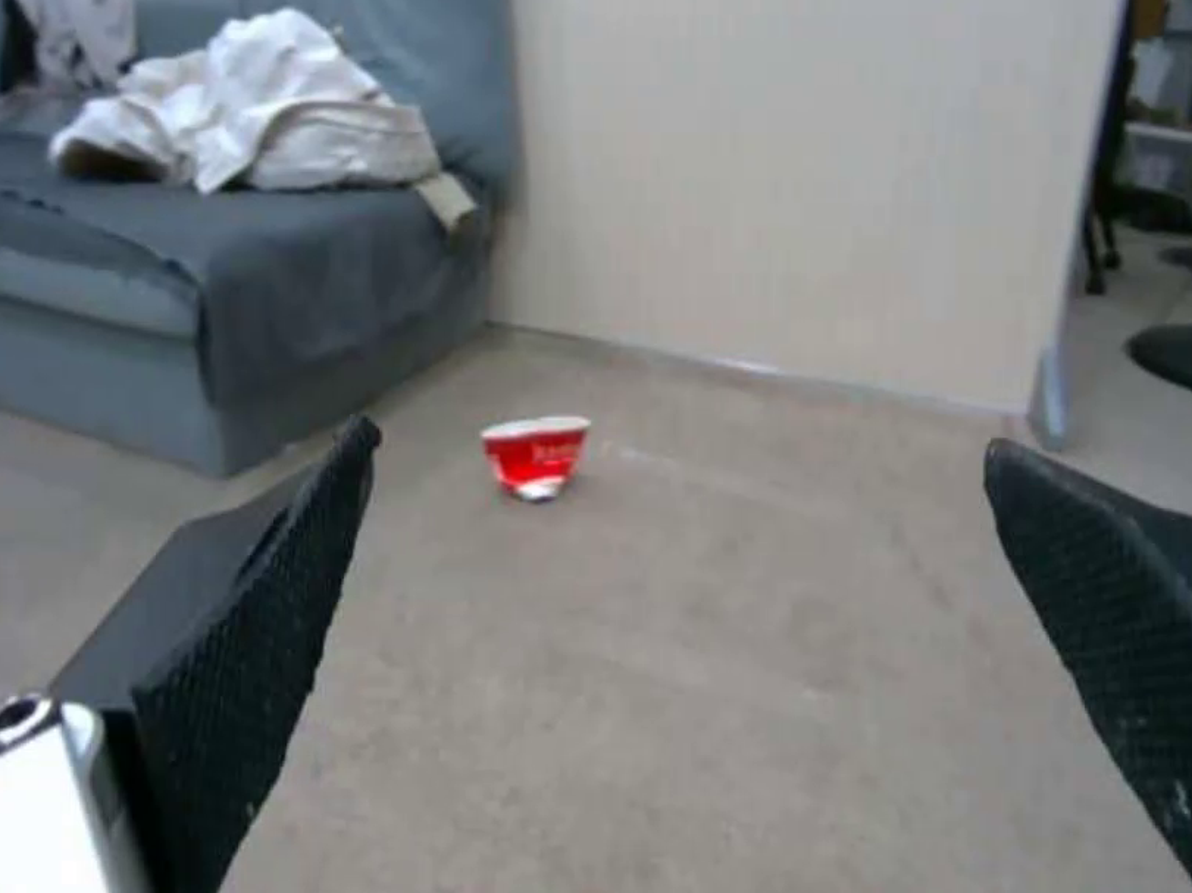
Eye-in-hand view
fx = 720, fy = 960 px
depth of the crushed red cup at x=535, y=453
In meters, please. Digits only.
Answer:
1.059
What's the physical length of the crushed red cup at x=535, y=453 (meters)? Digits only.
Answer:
0.130
